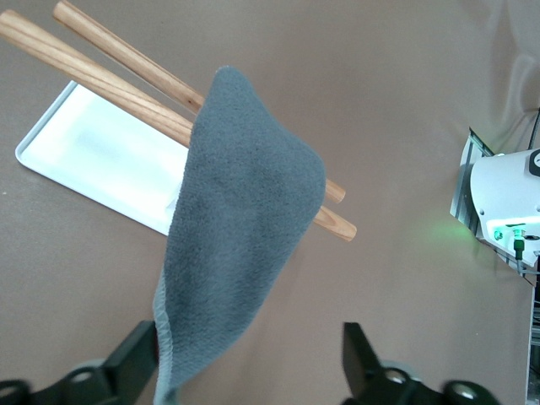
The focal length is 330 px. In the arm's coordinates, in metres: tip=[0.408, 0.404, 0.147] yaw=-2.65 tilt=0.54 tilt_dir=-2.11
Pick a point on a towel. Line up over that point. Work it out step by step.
Towel: at (251, 191)
Going straight down, the gripper lands at: (239, 324)
Gap right in the image ≈ 0.004 m
Gap up in the image ≈ 0.074 m
Image right, in the arm's axes = (cos(yaw), sin(yaw)) = (cos(-2.65), sin(-2.65)) = (-0.882, -0.472)
Image up, in the arm's axes = (-sin(yaw), cos(yaw)) = (0.472, -0.882)
Move = gap right × image right + gap up × image up = 0.004 × (-0.882, -0.472) + 0.074 × (0.472, -0.882) = (0.031, -0.067) m
New position = tip + move = (0.408, 0.404) + (0.031, -0.067) = (0.439, 0.337) m
Distance to move = √(0.031² + (-0.067)²) = 0.074 m
Lined up already (within 0.02 m)? 0.074 ≥ 0.02, so no
